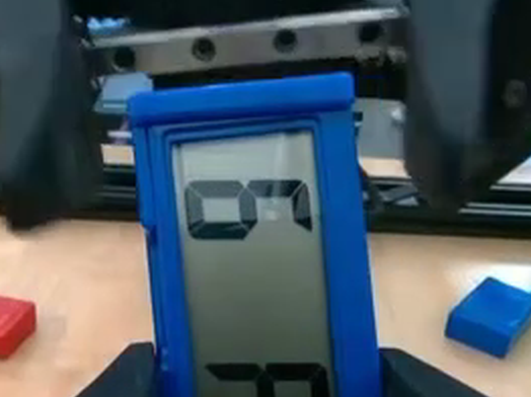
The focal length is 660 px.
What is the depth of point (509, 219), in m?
0.48
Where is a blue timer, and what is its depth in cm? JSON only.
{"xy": [244, 146], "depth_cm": 9.7}
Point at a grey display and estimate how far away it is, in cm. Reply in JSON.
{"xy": [248, 197], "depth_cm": 9.7}
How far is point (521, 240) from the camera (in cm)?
48.7
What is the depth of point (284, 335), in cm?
9.7
